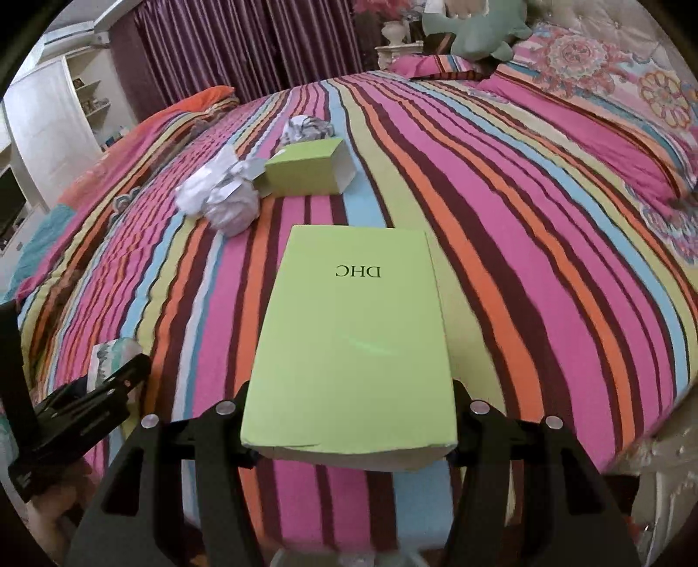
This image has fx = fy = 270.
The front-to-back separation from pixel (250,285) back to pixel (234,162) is 81 millimetres.
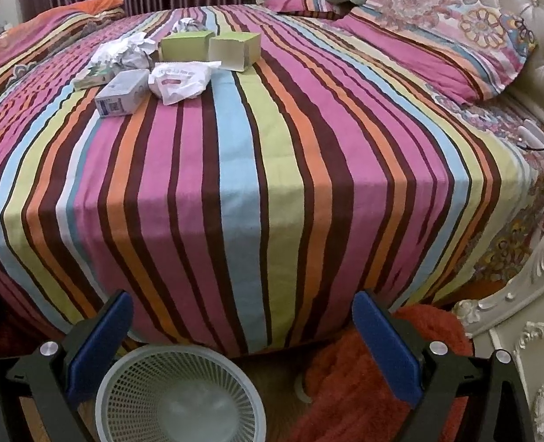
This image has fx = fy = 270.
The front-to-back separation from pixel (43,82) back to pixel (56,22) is 173 millimetres.
